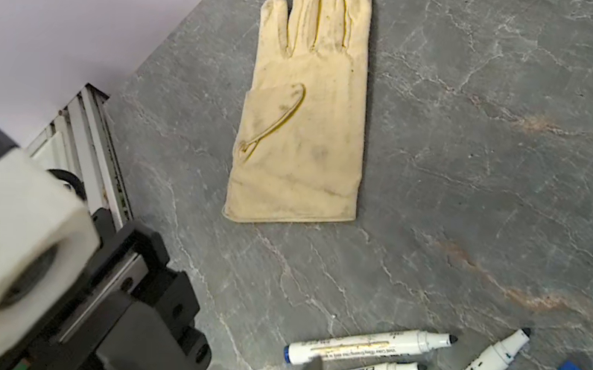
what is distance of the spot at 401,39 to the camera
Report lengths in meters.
roughly 0.442 m
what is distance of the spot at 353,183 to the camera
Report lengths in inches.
roughly 16.2 in
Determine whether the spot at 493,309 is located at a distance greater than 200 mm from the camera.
yes
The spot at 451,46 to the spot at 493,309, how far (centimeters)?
roughly 19.5 cm
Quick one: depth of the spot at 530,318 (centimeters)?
roughly 32.4 cm
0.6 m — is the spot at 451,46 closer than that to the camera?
yes
